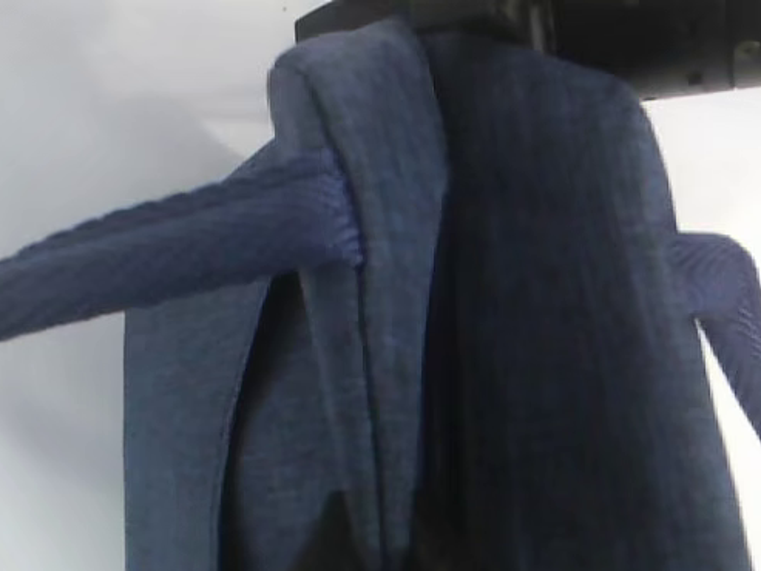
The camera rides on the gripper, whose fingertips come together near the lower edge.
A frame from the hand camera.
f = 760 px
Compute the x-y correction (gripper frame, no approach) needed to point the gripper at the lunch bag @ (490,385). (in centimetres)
Shift 1.6 cm to the right and 2.5 cm up.
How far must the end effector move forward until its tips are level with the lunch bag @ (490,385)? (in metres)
I'd say 0.006 m.
